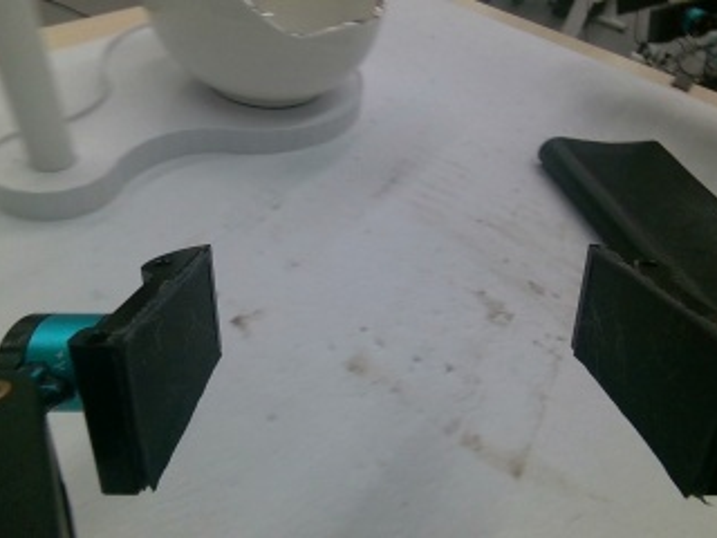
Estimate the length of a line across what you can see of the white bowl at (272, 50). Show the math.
Real size ≈ 10.7 cm
Edges: (171, 53), (366, 53)
Apparent size = 366 - 171 = 195 px
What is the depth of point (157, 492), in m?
0.150
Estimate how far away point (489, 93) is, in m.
0.399
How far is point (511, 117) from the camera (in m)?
0.376
